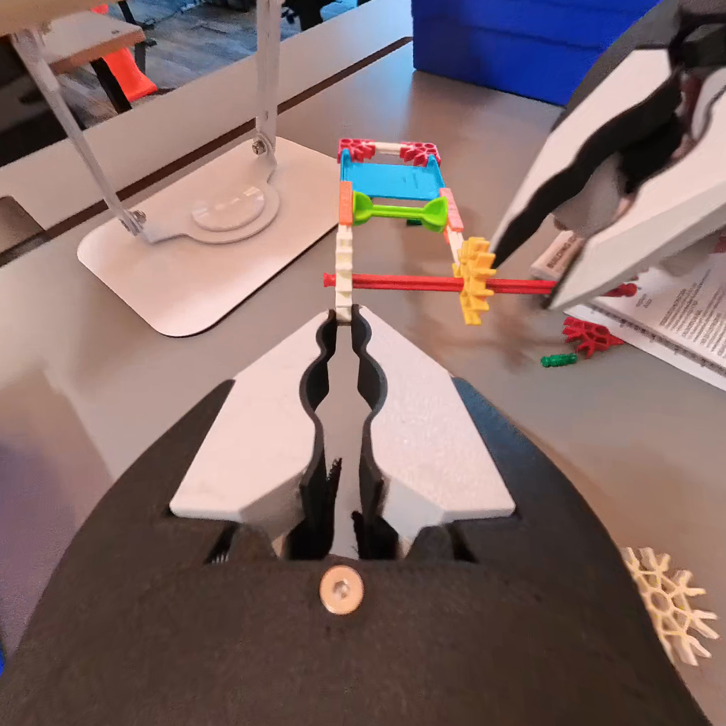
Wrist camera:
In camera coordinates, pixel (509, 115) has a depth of 0.36 meters.
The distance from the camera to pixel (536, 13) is 0.32 meters.
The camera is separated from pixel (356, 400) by 0.20 meters.
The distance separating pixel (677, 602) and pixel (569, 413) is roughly 0.08 meters.
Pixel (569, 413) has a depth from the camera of 0.20 meters.
